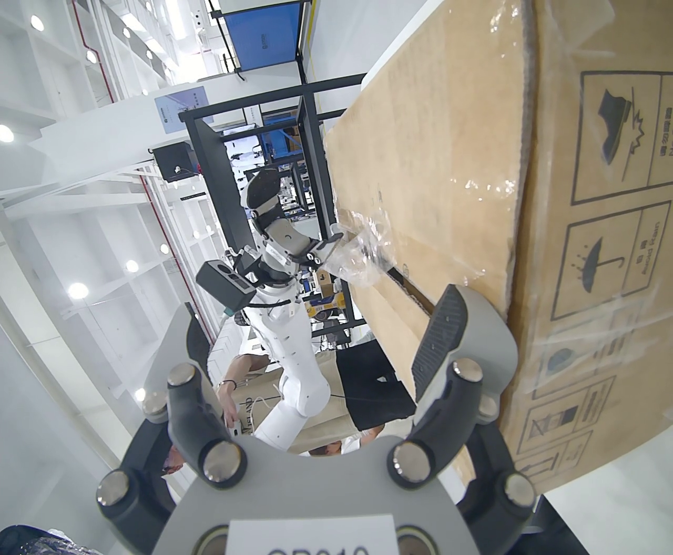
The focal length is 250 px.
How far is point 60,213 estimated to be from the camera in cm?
340.2

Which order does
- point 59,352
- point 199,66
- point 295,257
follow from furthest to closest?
point 199,66 > point 59,352 > point 295,257

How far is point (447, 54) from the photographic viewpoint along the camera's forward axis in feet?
0.24

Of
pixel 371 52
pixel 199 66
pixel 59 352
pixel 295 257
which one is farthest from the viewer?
pixel 199 66

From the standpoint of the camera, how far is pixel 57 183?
3107 mm

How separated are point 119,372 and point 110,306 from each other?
1.02 m

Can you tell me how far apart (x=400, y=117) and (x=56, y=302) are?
4.72 meters

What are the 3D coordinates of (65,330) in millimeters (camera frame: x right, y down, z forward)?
(-3404, 671, 3161)

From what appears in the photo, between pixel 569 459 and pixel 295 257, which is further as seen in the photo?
pixel 295 257

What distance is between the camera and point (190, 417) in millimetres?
65

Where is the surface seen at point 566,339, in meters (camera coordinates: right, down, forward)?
(0.082, 0.021, 0.082)

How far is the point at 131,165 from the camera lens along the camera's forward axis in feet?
10.86

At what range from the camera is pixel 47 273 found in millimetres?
3137

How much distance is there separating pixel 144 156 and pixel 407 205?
14.319ft

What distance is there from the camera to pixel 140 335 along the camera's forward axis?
4261 mm

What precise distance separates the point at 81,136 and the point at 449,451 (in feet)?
15.71

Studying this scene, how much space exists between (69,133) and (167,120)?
1.25 meters

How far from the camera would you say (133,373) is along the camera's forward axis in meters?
3.98

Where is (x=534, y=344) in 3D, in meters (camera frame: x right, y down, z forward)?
(0.068, 0.022, 0.080)

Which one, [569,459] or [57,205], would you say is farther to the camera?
[57,205]

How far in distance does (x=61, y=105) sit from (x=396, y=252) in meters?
5.33

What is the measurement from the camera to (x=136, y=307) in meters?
4.26
